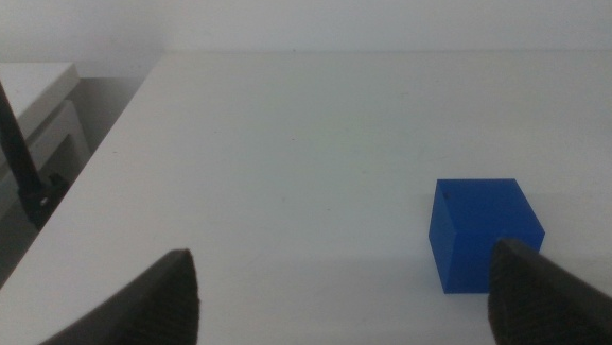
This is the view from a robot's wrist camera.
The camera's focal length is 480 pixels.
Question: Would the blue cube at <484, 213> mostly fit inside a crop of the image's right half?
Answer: yes

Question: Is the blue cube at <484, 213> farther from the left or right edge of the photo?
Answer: left

